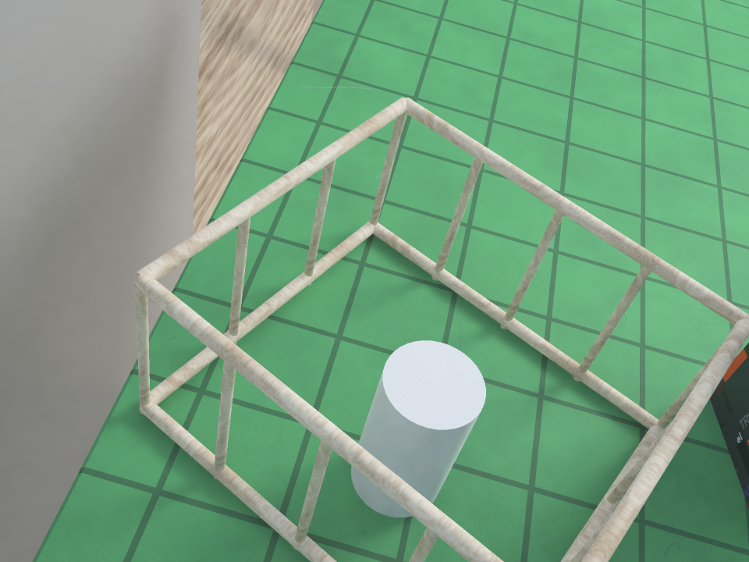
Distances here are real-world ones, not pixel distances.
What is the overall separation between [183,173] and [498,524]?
0.880 metres

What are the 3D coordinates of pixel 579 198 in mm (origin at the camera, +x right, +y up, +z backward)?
(130, 52, -542)

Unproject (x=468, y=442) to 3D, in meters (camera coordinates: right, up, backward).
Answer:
(0.045, -0.077, -0.409)

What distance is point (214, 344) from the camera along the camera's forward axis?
30.4cm

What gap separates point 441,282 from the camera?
1.543 ft

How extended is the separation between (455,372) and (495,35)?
38.7cm

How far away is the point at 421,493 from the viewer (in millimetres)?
362

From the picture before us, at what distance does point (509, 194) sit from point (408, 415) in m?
0.245

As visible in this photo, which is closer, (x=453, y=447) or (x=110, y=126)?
(x=453, y=447)

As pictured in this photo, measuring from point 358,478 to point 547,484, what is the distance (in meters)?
0.093

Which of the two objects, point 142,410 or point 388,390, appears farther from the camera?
point 142,410

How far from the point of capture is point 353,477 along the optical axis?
1.249 ft

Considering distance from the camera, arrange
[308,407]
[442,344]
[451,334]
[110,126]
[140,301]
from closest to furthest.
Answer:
[308,407] → [140,301] → [442,344] → [451,334] → [110,126]

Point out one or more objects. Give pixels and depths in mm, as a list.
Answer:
- cylinder (420, 420): 322 mm

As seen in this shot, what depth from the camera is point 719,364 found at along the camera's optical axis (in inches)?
13.45

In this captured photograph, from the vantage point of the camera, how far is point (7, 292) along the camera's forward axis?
719 millimetres

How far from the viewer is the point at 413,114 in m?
0.416

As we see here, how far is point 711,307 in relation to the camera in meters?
0.367
